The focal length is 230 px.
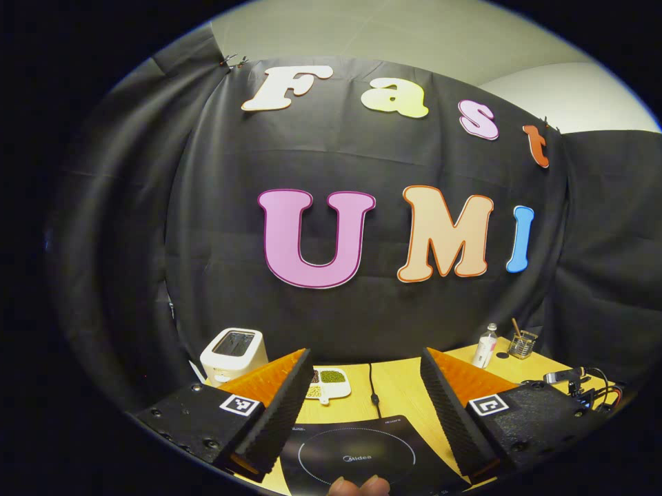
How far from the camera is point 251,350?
41.8cm

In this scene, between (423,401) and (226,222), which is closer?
(423,401)

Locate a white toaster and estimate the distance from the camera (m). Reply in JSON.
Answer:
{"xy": [233, 353], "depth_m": 0.397}

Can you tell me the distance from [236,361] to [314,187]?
1.617 feet

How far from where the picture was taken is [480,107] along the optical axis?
1.738 ft

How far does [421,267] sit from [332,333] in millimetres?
329

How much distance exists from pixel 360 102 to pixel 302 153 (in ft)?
0.890

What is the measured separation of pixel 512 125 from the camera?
0.536 meters

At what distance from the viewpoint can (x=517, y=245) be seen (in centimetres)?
58.1

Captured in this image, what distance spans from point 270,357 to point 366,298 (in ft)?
1.213

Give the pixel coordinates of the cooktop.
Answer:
(358, 455)

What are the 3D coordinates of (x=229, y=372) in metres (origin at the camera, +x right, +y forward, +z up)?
(-0.214, 0.336, -0.271)

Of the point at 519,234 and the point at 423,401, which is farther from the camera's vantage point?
the point at 519,234

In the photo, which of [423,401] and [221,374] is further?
[423,401]

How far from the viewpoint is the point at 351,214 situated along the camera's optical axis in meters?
0.544

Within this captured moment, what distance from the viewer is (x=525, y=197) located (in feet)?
1.867

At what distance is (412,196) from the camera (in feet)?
1.753

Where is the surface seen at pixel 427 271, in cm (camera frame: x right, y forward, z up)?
(26.5, 56.2, -7.5)

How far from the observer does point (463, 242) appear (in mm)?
561
